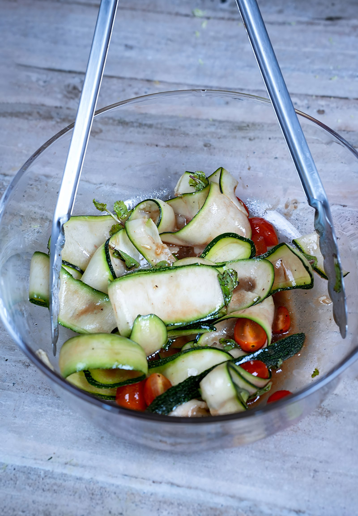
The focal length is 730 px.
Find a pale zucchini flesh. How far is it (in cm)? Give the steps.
Pixel: (167, 295)
Edges: (111, 302), (220, 290)
Span in pixels = √((220 − 111)² + (302 − 290)²) = 110 px
True span ≈ 7.5 cm
Depth = focal length × true span ÷ span in pixels = 730 × 7.5 ÷ 110 = 49.8 cm
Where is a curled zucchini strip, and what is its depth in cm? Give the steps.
Pixel: (211, 221)
Edges: (164, 241), (239, 209)
Span in pixels = √((239 − 164)² + (241 − 209)²) = 82 px
True span ≈ 6.2 cm
Depth = focal length × true span ÷ span in pixels = 730 × 6.2 ÷ 82 = 55.2 cm
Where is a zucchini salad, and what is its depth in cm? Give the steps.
Pixel: (177, 301)
Edges: (31, 301), (324, 274)
Span in pixels = √((324 − 31)² + (301 − 274)²) = 294 px
True span ≈ 20.4 cm
Depth = focal length × true span ÷ span in pixels = 730 × 20.4 ÷ 294 = 50.7 cm
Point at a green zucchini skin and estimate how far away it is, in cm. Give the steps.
Pixel: (193, 383)
Edges: (146, 409), (304, 338)
Span in pixels = √((304 − 146)² + (409 − 338)²) = 173 px
True span ≈ 11.1 cm
Depth = focal length × true span ÷ span in pixels = 730 × 11.1 ÷ 173 = 46.8 cm
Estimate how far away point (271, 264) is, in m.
0.53
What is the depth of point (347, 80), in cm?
75.6
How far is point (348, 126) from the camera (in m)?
0.71
